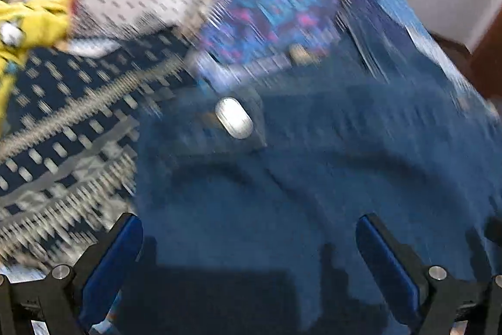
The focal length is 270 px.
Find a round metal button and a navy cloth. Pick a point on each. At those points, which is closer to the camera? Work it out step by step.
Round metal button: pixel (234, 118), depth ≈ 18.0 cm
Navy cloth: pixel (75, 140), depth ≈ 21.0 cm
Compare the depths: 18.0 < 21.0
Answer: round metal button
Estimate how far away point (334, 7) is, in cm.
34.4
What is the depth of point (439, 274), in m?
0.061
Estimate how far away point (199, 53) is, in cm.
30.6
